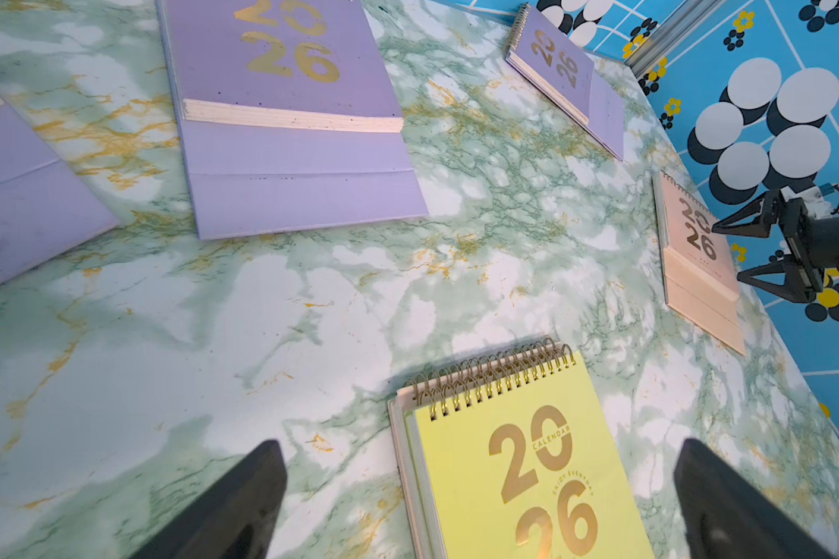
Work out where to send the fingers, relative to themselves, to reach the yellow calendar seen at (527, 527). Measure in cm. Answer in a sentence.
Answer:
The TCP reaches the yellow calendar seen at (527, 527) after a tool-frame translation of 3.2 centimetres right, 16.1 centimetres down and 7.4 centimetres forward.
